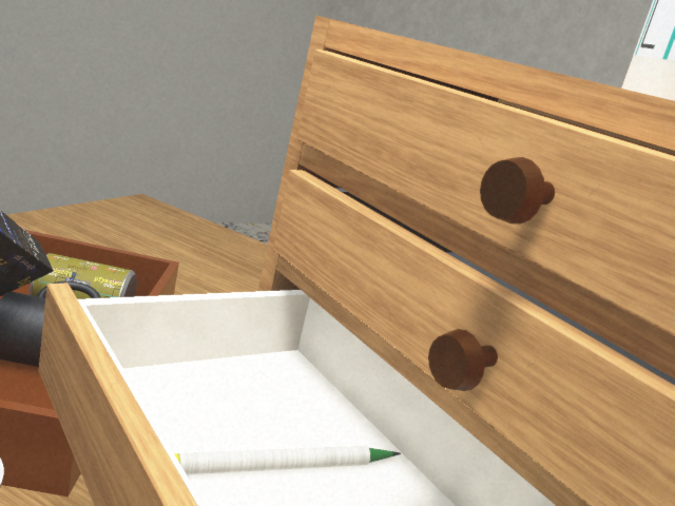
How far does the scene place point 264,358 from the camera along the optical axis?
1.586 ft

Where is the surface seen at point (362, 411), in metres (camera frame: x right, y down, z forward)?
(0.017, 0.106, 0.444)

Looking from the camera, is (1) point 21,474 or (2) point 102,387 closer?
(2) point 102,387

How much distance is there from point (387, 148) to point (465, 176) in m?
0.06

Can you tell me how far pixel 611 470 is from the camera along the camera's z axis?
262 millimetres

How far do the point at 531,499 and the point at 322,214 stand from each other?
0.664 feet

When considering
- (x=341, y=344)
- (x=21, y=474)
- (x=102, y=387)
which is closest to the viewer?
(x=102, y=387)

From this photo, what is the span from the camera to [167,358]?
0.45 metres

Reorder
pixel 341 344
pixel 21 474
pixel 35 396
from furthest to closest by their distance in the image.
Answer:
pixel 35 396 → pixel 21 474 → pixel 341 344

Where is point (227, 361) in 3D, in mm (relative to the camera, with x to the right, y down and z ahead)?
(-78, 76, 468)

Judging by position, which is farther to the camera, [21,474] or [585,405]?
[21,474]

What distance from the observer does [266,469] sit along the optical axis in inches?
14.32

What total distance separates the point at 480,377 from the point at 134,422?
15.1cm

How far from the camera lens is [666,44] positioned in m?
0.27

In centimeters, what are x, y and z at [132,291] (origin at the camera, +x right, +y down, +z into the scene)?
(-26.0, 4.9, 84.4)

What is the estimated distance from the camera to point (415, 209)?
1.213 feet

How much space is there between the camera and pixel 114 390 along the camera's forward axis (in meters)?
0.30

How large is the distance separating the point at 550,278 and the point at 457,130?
0.09 metres

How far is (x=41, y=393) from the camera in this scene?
0.68 metres

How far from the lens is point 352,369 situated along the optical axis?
1.485 feet

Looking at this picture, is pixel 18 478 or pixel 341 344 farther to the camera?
pixel 18 478

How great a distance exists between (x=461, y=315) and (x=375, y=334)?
83 millimetres
